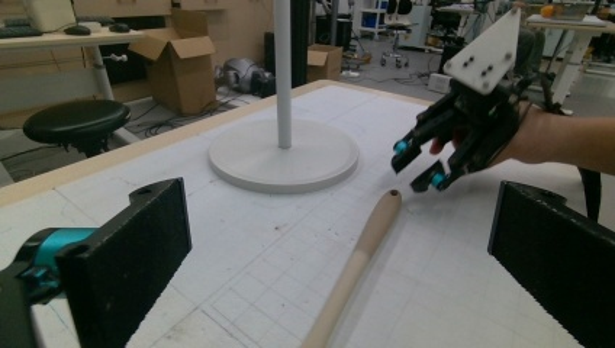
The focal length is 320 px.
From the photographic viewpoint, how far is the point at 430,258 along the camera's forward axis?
28.6cm

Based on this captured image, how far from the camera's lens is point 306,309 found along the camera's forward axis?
0.236 m

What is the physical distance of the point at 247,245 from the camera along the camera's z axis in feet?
0.957

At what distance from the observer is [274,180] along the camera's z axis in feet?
1.217

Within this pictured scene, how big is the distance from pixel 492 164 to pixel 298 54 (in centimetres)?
170.7

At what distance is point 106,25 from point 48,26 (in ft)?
0.773

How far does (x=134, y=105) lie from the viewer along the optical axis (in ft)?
7.812

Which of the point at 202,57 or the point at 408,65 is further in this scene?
the point at 408,65

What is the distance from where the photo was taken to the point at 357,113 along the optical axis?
614 millimetres

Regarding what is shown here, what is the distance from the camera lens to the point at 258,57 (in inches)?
124.74

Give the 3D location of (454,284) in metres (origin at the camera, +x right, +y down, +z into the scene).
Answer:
(0.123, 0.092, 0.261)

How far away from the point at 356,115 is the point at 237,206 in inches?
13.75

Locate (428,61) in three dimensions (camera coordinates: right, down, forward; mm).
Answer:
(1559, -1454, 4048)

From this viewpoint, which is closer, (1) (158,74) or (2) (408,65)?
(1) (158,74)

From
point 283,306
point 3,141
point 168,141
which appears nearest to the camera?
point 283,306

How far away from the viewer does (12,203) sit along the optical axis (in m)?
0.326

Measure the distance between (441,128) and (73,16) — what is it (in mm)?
1840
